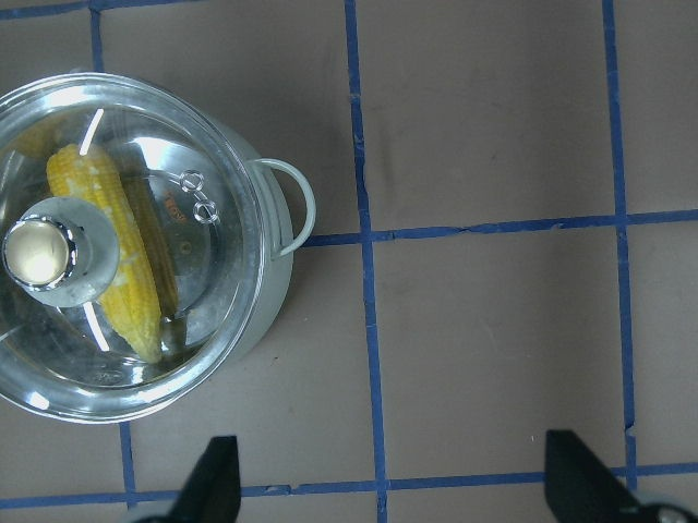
[INFO] the lid near (206, 272) z distance from camera: 438 mm
[INFO] the spot at (70, 461) z distance from camera: 491 mm
[INFO] the spot at (157, 287) z distance from camera: 425 mm
